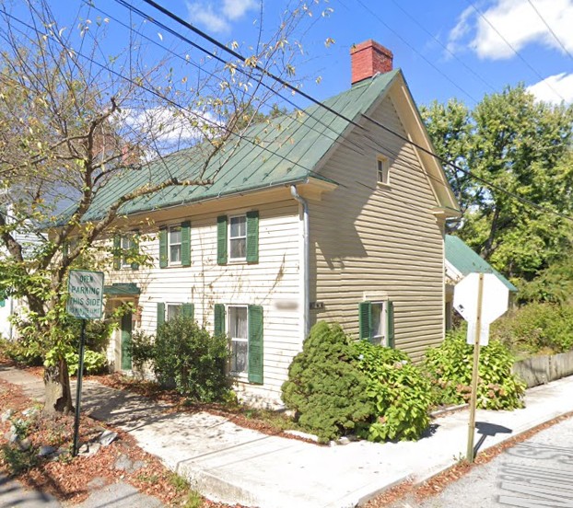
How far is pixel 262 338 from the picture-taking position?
1100cm

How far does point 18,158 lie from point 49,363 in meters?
4.27

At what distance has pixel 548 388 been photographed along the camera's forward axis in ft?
45.0

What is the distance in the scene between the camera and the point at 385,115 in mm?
13250

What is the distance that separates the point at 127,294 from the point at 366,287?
7.29m

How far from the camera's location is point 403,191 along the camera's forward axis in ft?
45.8

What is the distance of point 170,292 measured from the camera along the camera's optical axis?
1357cm

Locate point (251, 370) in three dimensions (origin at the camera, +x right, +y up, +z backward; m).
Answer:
(-0.81, -2.73, -11.07)

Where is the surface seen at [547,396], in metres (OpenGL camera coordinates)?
(6.94, -3.78, -12.57)

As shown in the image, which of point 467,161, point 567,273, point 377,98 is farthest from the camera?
point 467,161

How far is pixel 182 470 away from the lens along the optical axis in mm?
6816

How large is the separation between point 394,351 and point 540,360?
7.10m

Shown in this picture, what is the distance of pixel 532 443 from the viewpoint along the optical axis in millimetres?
8586

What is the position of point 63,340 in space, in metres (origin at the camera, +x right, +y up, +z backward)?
(-3.83, -1.48, -8.10)

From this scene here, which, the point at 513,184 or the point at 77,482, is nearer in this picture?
the point at 77,482

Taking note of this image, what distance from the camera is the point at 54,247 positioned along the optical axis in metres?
8.91

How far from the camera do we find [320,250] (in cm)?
1085

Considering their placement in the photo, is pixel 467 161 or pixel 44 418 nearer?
pixel 44 418

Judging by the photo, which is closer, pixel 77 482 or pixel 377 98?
pixel 77 482

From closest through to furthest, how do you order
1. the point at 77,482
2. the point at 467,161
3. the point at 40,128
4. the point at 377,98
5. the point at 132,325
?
the point at 77,482, the point at 40,128, the point at 377,98, the point at 132,325, the point at 467,161

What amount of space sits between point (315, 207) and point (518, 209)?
23.3 metres

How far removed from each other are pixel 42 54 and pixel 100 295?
4407mm

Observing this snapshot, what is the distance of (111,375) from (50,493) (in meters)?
9.01
